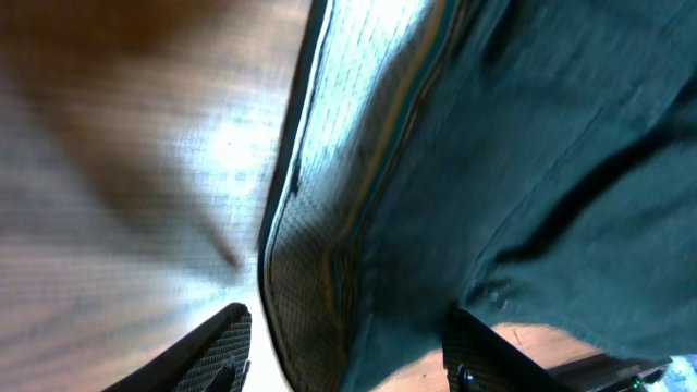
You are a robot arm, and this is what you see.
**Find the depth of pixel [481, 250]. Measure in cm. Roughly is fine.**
11 centimetres.

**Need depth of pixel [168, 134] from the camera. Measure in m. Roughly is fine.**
0.06 metres.

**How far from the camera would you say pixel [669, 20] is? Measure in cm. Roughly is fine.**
7 centimetres.

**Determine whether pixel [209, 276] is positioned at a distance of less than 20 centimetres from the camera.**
Yes.

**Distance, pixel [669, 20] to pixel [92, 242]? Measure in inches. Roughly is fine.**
5 inches.

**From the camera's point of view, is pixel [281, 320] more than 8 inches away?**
No.

